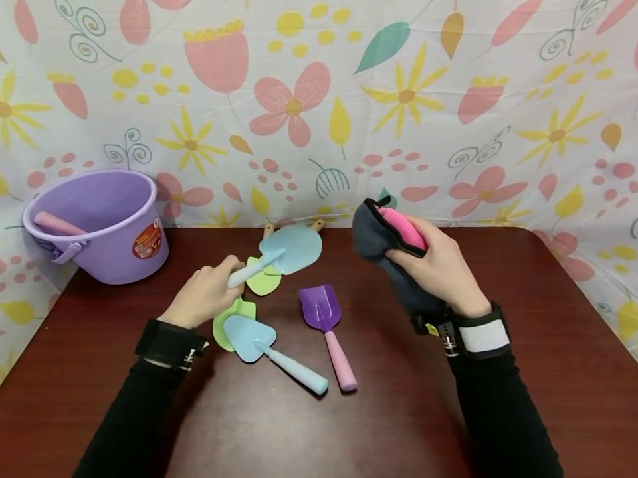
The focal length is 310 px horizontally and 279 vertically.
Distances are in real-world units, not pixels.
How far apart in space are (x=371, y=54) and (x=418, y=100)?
10.4cm

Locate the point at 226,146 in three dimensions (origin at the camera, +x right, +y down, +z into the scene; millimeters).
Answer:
(-163, -181, 542)

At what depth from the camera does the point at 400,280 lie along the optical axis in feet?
1.413

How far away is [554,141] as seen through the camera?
1.904 ft

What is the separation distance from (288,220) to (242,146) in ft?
0.776

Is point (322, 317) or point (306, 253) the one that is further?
point (322, 317)

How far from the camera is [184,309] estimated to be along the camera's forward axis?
1.323 feet

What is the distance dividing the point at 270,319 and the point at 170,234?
1.124 ft

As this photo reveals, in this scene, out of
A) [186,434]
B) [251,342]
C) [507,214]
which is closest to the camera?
[186,434]

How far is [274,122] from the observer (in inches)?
20.35

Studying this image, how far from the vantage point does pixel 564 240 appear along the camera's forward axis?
698 mm

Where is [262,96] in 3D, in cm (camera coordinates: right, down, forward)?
(-8.7, -24.3, 47.8)

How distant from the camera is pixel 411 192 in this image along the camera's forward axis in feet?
2.131

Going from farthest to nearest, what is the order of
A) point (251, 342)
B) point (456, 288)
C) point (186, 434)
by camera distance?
point (251, 342) → point (186, 434) → point (456, 288)

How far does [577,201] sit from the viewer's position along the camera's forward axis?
66.1 cm

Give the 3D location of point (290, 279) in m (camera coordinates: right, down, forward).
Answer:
(-0.058, 0.090, 0.635)

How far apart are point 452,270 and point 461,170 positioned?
1.001 ft

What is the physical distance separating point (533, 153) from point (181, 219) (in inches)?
28.26

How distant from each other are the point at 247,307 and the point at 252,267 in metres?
0.137

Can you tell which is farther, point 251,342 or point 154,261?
point 154,261

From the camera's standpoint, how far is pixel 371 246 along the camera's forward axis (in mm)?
436

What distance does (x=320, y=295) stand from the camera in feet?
1.885

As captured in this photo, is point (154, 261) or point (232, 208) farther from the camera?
point (232, 208)
